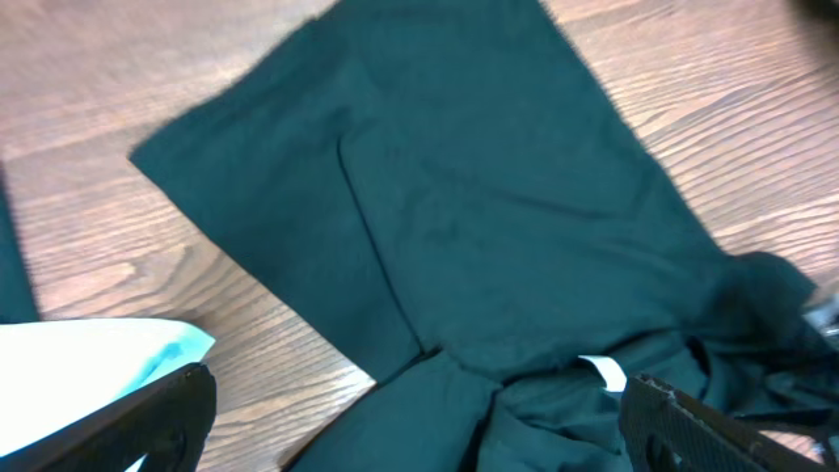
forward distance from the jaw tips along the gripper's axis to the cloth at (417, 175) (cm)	24.9
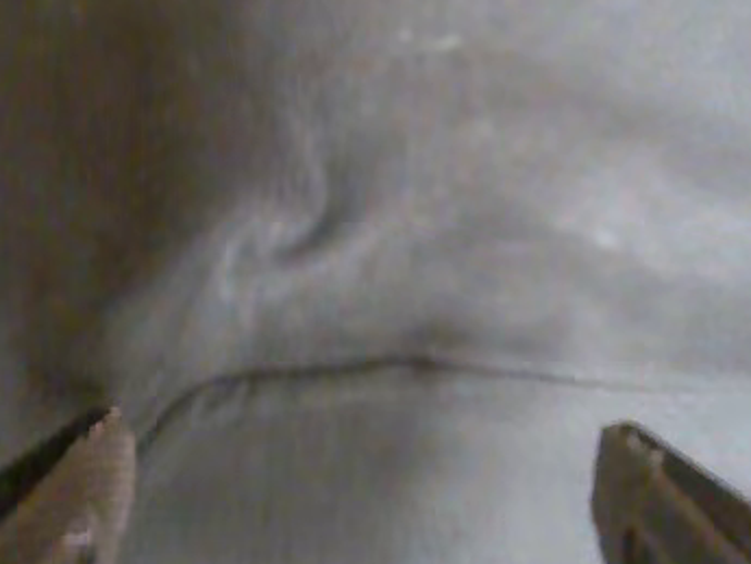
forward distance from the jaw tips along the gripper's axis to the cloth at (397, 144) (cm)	5.0
